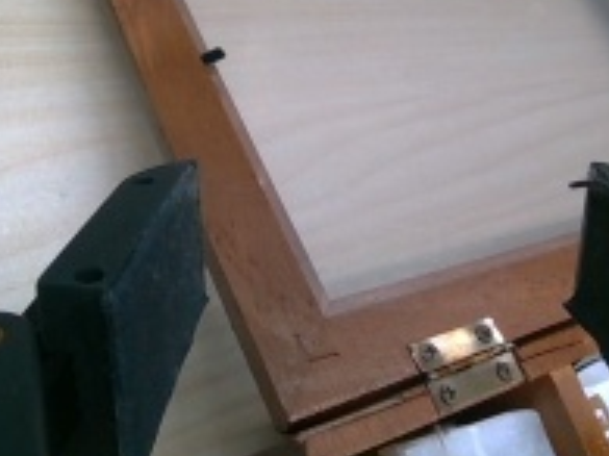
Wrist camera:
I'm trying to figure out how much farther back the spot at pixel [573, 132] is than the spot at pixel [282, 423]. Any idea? The spot at pixel [573, 132] sits deeper in the scene than the spot at pixel [282, 423], by 137 millimeters.
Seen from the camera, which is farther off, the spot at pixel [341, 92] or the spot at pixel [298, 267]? Seen from the camera, of the spot at pixel [341, 92] and the spot at pixel [298, 267] the further one is the spot at pixel [341, 92].
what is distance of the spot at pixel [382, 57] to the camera From the viewpoint of this photo, the spot at pixel [382, 57] is 247 millimeters away.
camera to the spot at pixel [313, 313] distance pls The camera sees the spot at pixel [313, 313] at a depth of 144 millimeters.
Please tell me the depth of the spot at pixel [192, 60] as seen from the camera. Measured from the camera, the spot at pixel [192, 60] is 177 millimeters away.
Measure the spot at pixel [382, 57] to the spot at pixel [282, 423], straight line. The segment joining the spot at pixel [382, 57] and the spot at pixel [282, 423] has a length of 156 millimeters.
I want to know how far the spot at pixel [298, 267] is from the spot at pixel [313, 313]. The Euclidean distance from the spot at pixel [298, 267] to the spot at pixel [313, 313] measures 11 millimeters.
